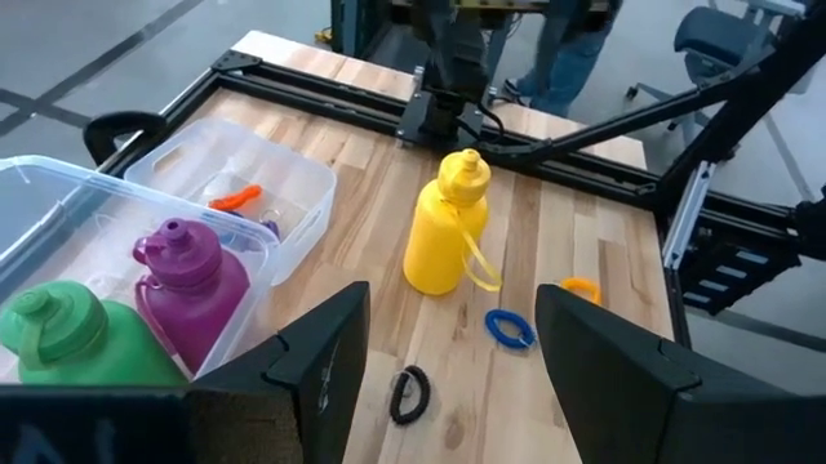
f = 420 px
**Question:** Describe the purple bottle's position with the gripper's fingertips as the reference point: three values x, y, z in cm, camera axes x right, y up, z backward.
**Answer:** [-16.9, -2.1, -18.5]

